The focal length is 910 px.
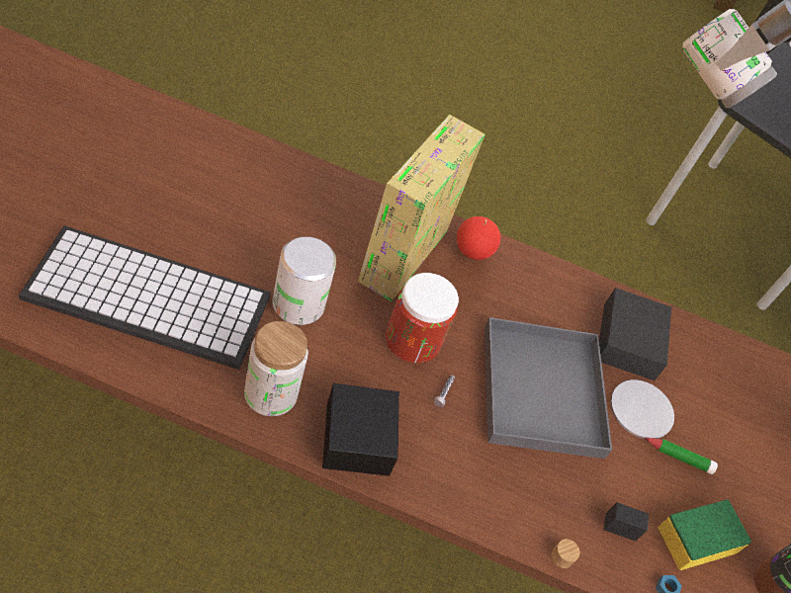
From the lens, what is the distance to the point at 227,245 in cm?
132.5

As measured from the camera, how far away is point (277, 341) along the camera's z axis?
109.4 centimetres

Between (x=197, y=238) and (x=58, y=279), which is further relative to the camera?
(x=197, y=238)

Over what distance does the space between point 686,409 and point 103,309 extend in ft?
2.713

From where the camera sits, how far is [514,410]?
1.256 m

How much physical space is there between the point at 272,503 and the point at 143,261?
776 mm

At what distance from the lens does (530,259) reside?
143.6cm

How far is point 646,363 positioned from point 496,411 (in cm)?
24.1

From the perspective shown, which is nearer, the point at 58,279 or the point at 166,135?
the point at 58,279

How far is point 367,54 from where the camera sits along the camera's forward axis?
2.789 metres

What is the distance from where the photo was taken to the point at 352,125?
2.589 metres

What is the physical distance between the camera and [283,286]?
1214 millimetres

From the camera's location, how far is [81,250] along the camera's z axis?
4.084 ft

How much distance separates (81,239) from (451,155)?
519 millimetres

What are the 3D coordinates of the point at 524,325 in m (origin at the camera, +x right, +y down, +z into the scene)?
(0.187, 0.042, 1.325)

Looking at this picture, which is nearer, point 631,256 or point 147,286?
point 147,286

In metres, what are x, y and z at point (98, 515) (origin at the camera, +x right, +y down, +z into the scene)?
(-0.577, 0.425, 1.776)
